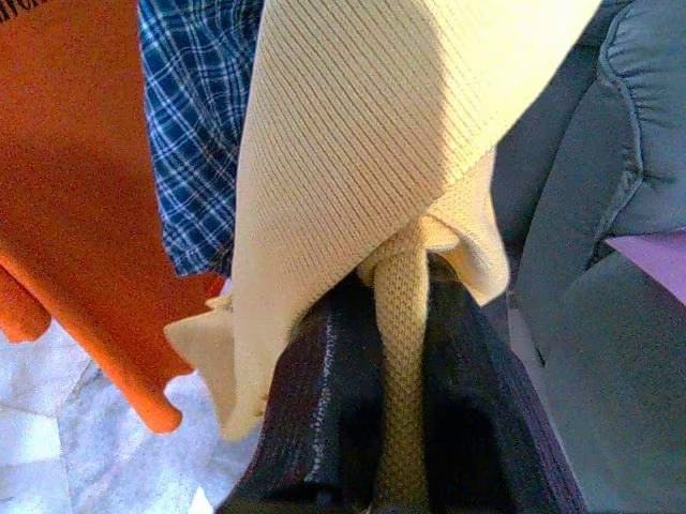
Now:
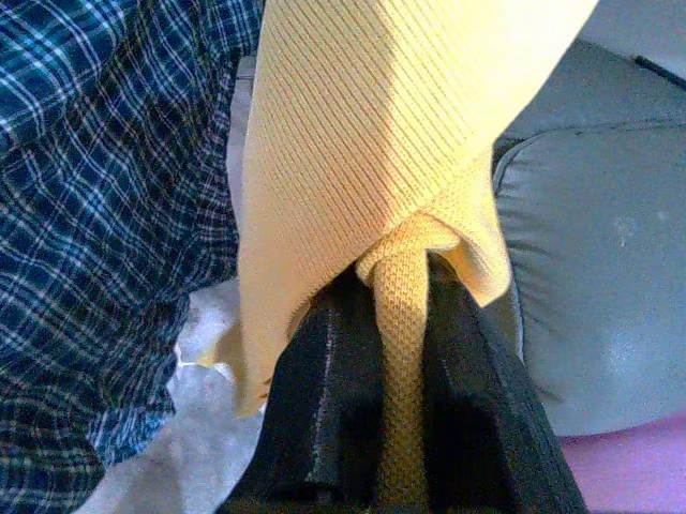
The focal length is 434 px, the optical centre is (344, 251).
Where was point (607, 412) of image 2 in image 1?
out of view
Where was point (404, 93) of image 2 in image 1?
moved
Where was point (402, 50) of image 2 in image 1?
moved
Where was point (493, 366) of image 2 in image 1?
on the gripper
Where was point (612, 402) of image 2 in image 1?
out of view
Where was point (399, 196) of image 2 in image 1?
moved
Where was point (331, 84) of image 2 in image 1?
moved
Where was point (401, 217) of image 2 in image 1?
moved
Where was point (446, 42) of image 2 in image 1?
moved
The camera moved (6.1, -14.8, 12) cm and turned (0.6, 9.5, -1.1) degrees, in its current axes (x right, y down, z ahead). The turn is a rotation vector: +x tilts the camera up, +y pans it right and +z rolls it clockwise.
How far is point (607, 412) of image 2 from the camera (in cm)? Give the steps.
In image 1: out of view, so can't triangulate
Depth by eye ≈ 33.0 cm
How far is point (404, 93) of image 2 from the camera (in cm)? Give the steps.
In image 1: it moved, so can't triangulate
Depth by eye ≈ 6.5 cm
